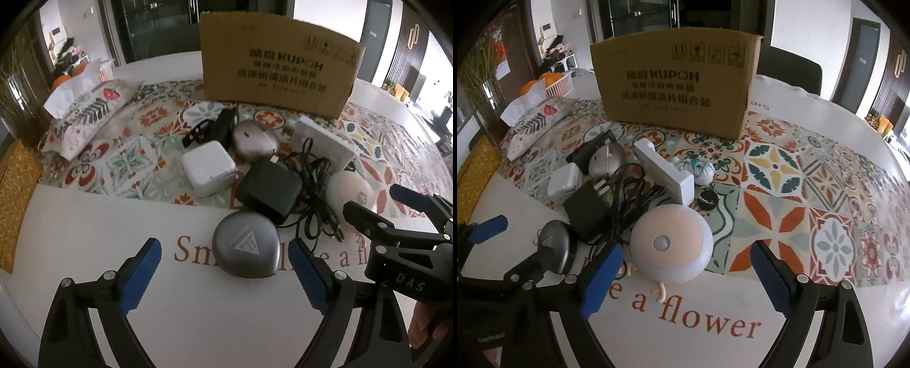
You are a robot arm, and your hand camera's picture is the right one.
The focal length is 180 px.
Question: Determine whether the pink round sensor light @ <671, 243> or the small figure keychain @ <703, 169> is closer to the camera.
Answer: pink round sensor light

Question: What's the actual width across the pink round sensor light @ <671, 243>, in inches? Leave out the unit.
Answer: 2.7

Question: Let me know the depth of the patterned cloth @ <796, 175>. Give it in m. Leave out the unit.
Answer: 0.205

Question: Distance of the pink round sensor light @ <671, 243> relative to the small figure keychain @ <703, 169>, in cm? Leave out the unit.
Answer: 8.5

